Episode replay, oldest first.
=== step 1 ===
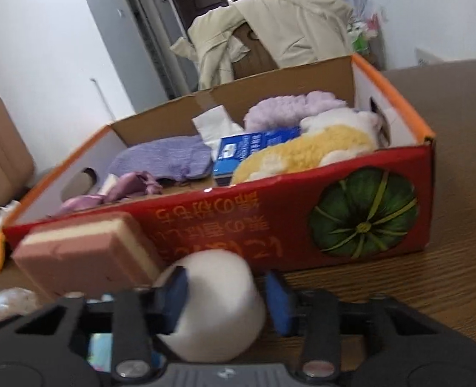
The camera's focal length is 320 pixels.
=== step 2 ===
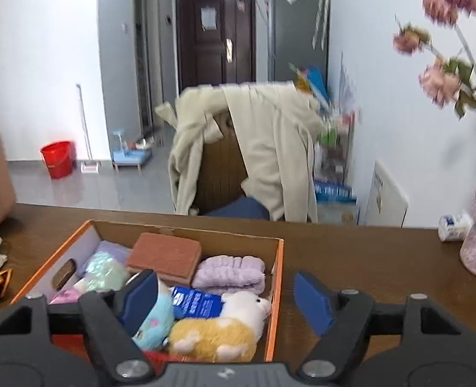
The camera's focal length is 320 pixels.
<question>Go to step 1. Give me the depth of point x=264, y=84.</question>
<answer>34.0 cm</answer>
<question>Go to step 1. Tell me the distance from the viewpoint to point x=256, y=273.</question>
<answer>18.8 cm</answer>
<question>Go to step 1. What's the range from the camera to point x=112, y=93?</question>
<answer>256.3 cm</answer>
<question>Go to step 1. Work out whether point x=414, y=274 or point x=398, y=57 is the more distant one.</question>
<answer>point x=398, y=57</answer>
